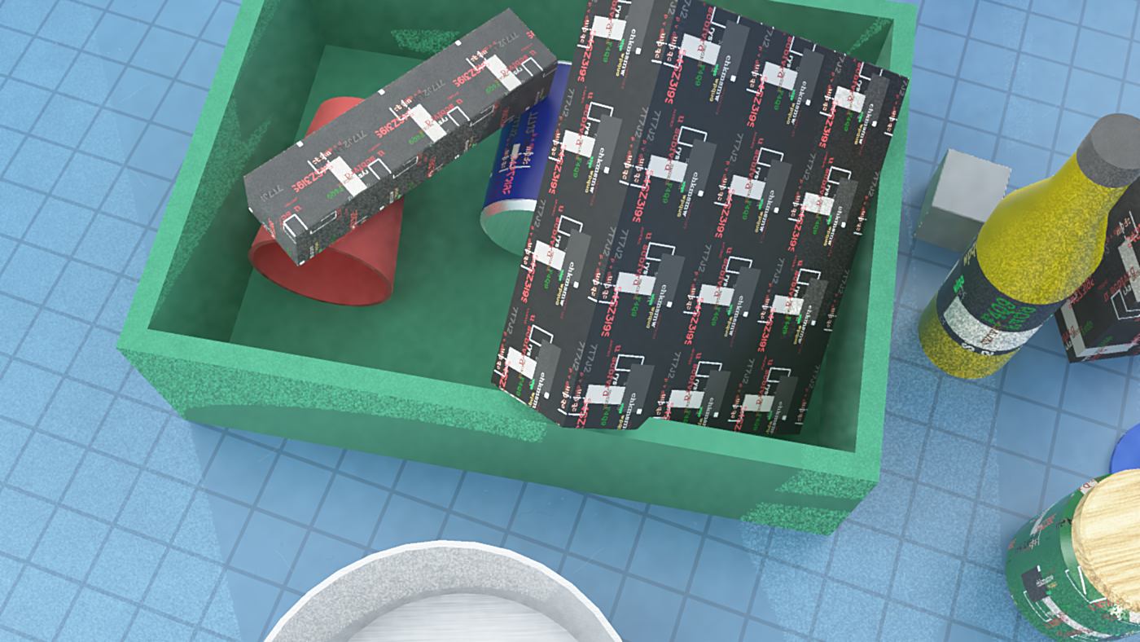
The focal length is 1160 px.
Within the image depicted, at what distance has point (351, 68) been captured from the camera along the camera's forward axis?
2.690 ft

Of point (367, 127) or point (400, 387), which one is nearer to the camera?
point (400, 387)

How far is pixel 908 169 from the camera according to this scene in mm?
792

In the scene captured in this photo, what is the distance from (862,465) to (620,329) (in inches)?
5.62

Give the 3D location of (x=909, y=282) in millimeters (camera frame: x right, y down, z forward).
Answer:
(222, -25, 758)

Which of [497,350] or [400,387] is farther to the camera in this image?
[497,350]

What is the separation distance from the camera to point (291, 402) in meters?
0.643

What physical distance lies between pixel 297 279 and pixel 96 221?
15.1 centimetres

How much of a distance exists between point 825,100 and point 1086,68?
0.330 m

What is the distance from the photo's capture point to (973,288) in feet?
2.133

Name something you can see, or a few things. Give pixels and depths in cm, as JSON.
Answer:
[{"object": "block", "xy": [960, 200], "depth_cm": 73.3}]

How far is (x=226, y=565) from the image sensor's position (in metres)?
0.684

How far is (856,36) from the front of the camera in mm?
715

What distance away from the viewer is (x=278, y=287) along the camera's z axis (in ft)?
2.468

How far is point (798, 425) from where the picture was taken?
67.2 centimetres

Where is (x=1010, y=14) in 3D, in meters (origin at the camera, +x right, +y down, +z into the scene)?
(0.320, -0.223, 0.844)

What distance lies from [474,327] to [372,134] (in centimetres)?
15.2

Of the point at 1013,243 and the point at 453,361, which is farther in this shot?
the point at 453,361
